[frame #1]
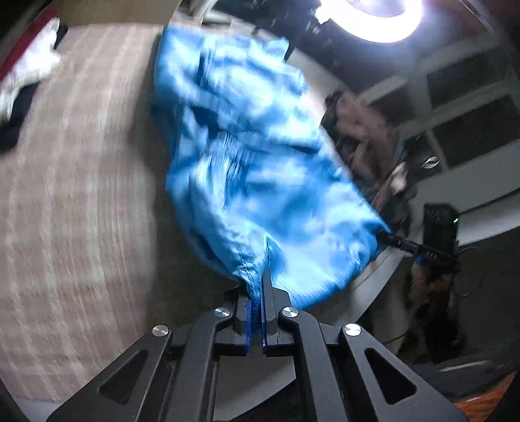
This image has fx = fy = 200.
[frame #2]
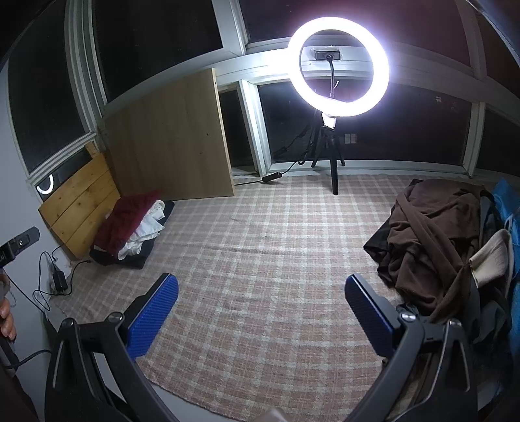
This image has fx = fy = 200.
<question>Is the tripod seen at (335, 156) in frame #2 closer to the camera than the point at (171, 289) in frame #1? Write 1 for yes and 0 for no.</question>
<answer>0</answer>
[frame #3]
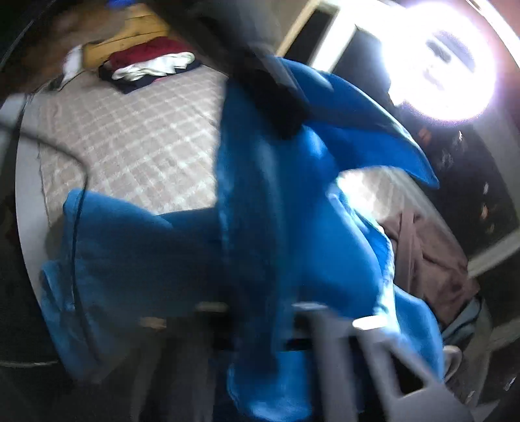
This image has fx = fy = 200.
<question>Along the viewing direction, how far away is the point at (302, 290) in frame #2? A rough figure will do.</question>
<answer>35cm.</answer>
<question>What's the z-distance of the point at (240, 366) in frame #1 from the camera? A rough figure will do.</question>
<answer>19cm.</answer>
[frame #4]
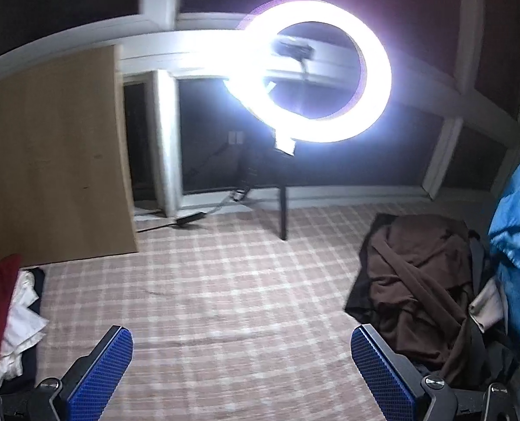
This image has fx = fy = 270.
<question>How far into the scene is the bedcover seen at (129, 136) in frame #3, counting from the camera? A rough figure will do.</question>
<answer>29cm.</answer>
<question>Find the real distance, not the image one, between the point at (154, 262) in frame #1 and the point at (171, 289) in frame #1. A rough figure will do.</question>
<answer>3cm.</answer>
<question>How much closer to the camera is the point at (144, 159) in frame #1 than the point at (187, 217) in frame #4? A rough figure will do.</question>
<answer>40cm.</answer>
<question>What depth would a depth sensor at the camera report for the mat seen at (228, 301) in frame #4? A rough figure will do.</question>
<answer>44cm.</answer>
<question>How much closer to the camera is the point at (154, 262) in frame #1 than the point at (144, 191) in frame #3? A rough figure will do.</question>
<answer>8cm.</answer>
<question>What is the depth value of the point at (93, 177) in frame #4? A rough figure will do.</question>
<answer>43cm.</answer>
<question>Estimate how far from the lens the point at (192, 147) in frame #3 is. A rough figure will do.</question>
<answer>32cm.</answer>
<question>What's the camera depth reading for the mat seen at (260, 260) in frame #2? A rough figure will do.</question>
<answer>43cm.</answer>
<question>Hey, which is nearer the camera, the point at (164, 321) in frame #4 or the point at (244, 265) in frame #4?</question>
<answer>The point at (164, 321) in frame #4.</answer>
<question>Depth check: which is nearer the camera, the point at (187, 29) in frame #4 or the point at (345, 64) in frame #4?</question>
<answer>The point at (187, 29) in frame #4.</answer>
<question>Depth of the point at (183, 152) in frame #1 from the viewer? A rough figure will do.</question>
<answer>17cm.</answer>
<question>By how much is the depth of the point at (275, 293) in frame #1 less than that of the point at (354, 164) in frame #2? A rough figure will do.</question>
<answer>55cm.</answer>
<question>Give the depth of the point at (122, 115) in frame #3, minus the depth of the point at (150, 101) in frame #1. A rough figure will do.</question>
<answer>11cm.</answer>
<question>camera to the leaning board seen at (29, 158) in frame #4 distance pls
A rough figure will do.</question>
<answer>37cm.</answer>
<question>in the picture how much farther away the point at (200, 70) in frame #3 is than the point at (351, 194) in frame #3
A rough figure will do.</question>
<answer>11cm.</answer>
